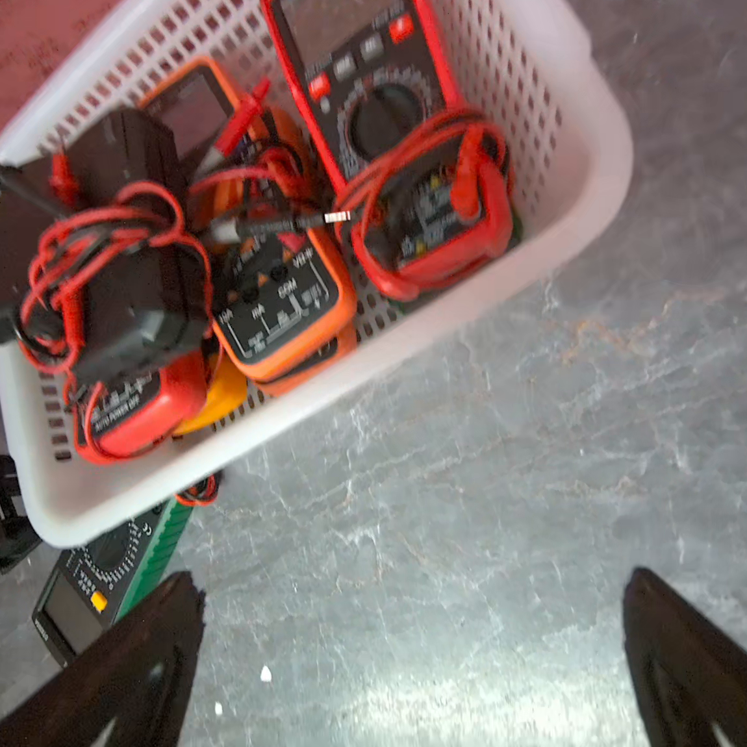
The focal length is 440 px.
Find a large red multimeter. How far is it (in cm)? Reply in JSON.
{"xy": [353, 23], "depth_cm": 21.5}
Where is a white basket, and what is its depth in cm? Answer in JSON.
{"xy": [518, 39], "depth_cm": 18.4}
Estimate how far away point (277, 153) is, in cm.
24.0
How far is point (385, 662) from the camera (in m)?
0.271
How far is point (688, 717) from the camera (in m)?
0.075
